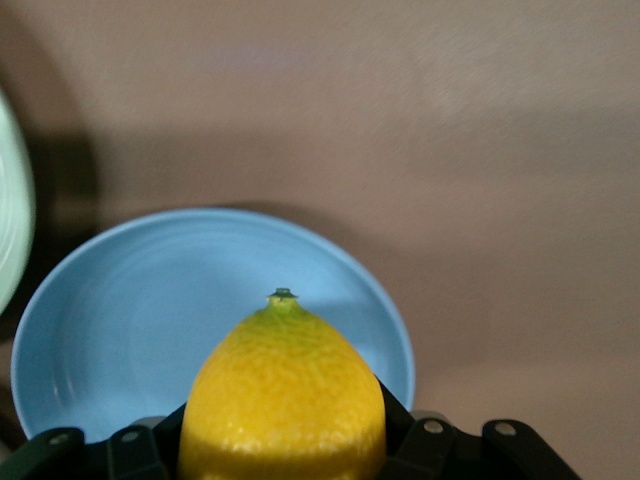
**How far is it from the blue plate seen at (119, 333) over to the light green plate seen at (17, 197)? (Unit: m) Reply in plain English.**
The vector from the blue plate seen at (119, 333) to the light green plate seen at (17, 197) has a length of 0.079 meters.

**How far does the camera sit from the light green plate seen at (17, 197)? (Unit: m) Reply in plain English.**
Looking through the camera, the light green plate seen at (17, 197) is about 0.162 meters away.

